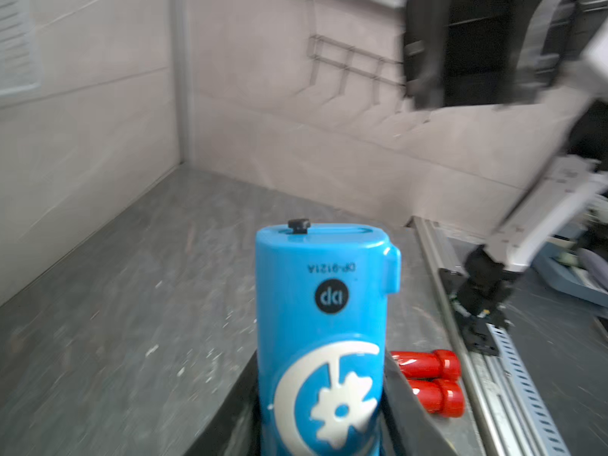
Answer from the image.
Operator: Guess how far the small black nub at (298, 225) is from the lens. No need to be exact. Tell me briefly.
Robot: Around 0.07 metres.
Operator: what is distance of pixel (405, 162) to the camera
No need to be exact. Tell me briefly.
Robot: Maybe 0.72 metres.
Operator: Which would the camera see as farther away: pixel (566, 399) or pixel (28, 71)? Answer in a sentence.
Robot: It would be pixel (566, 399).
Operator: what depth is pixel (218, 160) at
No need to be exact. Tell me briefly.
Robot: Somewhere near 0.79 metres.
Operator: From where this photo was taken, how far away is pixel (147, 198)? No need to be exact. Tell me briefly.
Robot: About 0.61 metres from the camera.
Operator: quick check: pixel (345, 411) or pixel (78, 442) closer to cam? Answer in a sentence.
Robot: Pixel (345, 411) is nearer.
